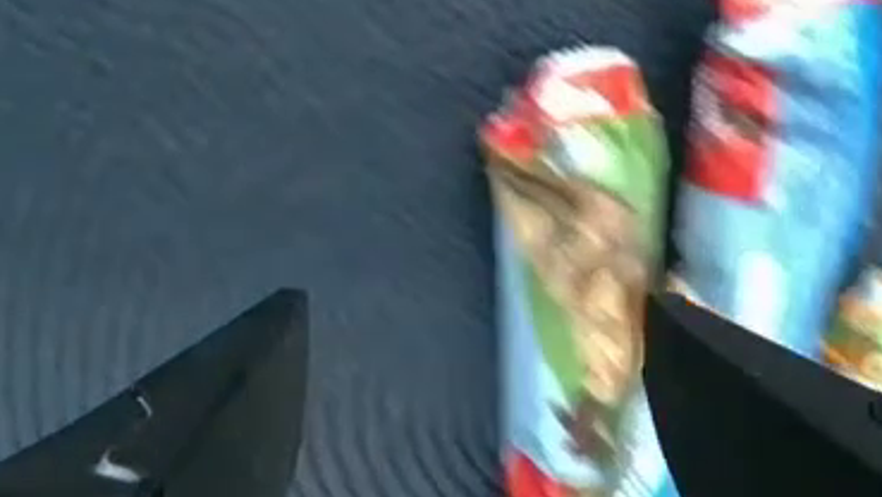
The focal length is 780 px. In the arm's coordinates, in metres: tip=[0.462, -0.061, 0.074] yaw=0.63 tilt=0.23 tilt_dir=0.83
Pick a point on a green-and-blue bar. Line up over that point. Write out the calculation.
Green-and-blue bar: pixel (577, 302)
Where the gripper would land: (398, 207)
Offset right in the image ≈ 0.029 m
Offset up in the image ≈ -0.014 m
Image right, in the arm's axes = (cos(yaw), sin(yaw)) = (cos(0.63), sin(0.63)) = (0.808, 0.589)
Image up, in the arm's axes = (-sin(yaw), cos(yaw)) = (-0.589, 0.808)
Move = offset right × image right + offset up × image up = 0.029 × (0.808, 0.589) + (-0.014) × (-0.589, 0.808) = (0.032, 0.006) m
Goal = tip + move = (0.462, -0.061) + (0.032, 0.006) = (0.494, -0.055) m
Distance to move = √(0.032² + 0.006²) = 0.033 m
Lined up already (within 0.02 m)? 0.033 ≥ 0.02, so no
